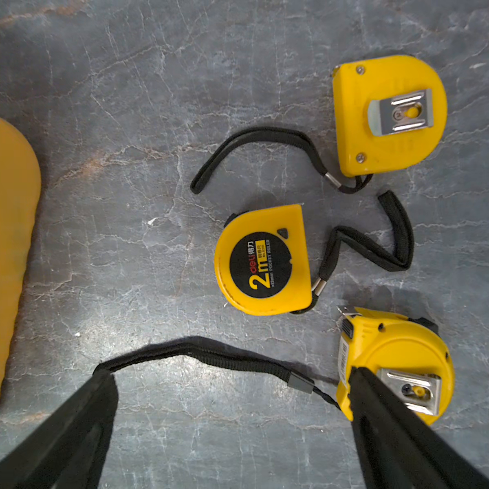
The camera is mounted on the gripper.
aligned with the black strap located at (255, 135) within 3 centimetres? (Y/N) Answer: N
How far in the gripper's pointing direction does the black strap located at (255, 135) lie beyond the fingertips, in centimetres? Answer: 12
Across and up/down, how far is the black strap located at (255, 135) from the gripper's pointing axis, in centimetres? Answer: right 1 / up 6
